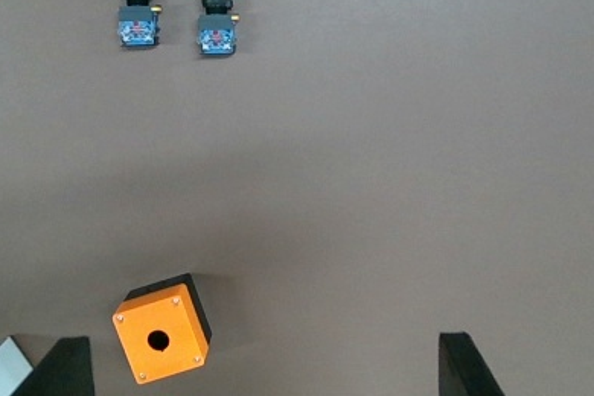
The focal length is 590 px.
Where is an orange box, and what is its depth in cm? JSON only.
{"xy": [160, 325], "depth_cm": 58.9}
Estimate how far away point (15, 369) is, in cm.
62.4
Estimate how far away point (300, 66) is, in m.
0.62
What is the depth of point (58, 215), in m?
0.63
